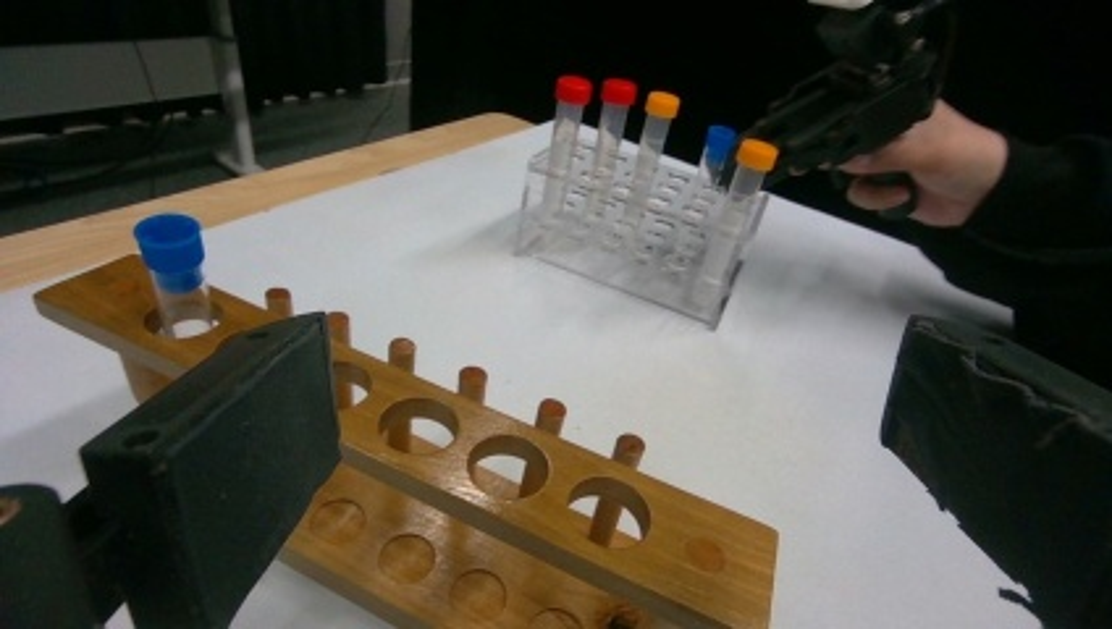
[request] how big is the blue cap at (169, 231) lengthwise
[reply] Approximately 22 millimeters
